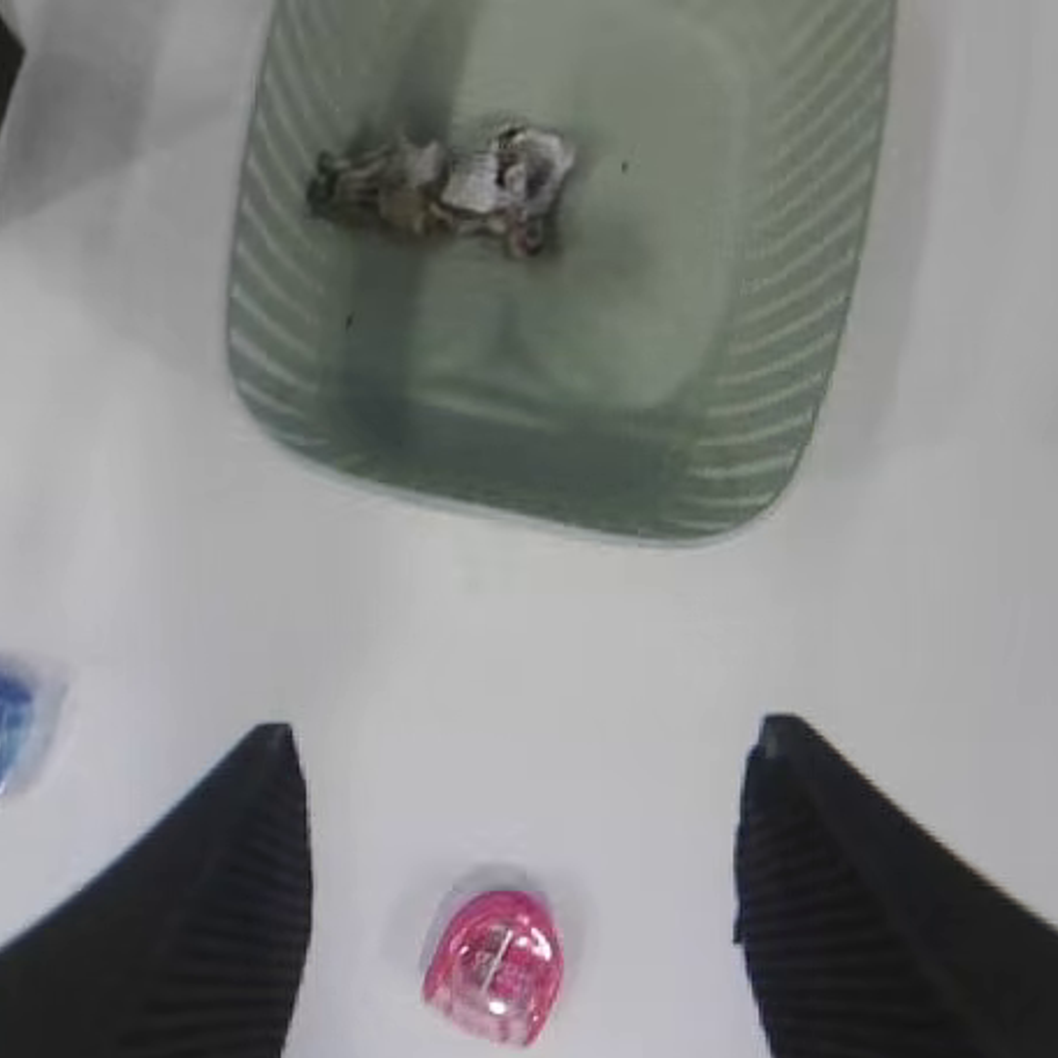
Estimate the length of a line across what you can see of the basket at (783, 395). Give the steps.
Actual size ≈ 15.5 cm
Edges: (237, 203), (854, 280)
Size in pixels = sqrt((854 - 237)^2 + (280 - 203)^2) = 622 px
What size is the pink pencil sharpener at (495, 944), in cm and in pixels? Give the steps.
Actual size ≈ 4.5 cm
Edges: (484, 1038), (503, 886)
Size in pixels = sqrt((503 - 484)^2 + (1038 - 886)^2) = 153 px
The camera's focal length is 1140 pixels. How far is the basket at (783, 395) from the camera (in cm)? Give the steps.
Depth = focal length * actual size / size in pixels = 1140 * 15.5 / 622 = 28.4 cm
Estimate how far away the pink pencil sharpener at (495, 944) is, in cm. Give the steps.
Depth = focal length * actual size / size in pixels = 1140 * 4.5 / 153 = 33.5 cm
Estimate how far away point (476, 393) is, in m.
0.362
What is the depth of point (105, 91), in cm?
36.7
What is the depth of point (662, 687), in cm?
36.2
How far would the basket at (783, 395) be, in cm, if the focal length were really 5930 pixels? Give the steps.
Depth = focal length * actual size / size in pixels = 5930 * 15.5 / 622 = 147.8 cm
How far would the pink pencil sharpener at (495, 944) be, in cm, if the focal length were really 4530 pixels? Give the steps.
Depth = focal length * actual size / size in pixels = 4530 * 4.5 / 153 = 133.2 cm
